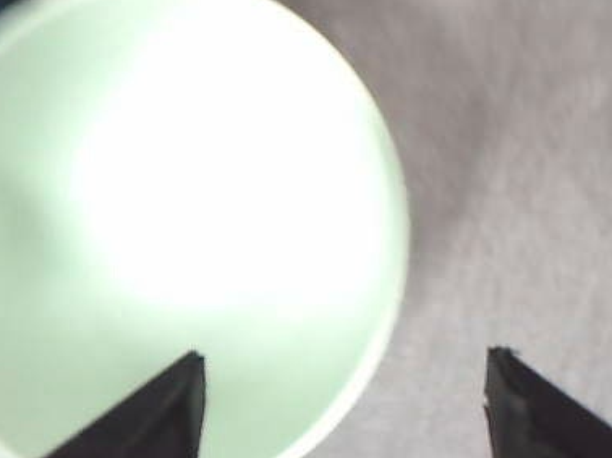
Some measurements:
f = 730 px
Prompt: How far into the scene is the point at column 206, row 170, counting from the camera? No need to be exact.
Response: Roughly 24 cm

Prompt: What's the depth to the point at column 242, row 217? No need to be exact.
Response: Roughly 24 cm

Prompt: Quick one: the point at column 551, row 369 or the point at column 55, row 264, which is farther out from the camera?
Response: The point at column 55, row 264

